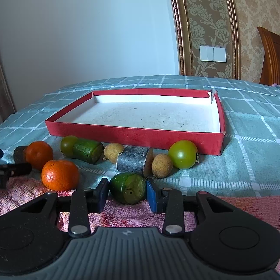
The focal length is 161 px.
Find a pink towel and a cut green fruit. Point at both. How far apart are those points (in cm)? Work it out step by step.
Pink towel: at (128, 213), depth ≈ 13.6 cm
Cut green fruit: at (128, 187), depth ≈ 12.9 cm
Offset across the image ≈ 2.7 cm
Depth offset = 13.6 − 12.9 = 0.7 cm
Distance = √(offset across the image² + depth offset²) = √(2.7² + 0.7²) = 2.8 cm
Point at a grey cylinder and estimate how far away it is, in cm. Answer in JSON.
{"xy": [133, 162], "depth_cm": 17.0}
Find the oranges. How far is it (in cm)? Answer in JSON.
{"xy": [60, 175], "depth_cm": 15.9}
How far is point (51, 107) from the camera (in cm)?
49.6
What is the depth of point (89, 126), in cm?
24.6
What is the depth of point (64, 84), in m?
0.988
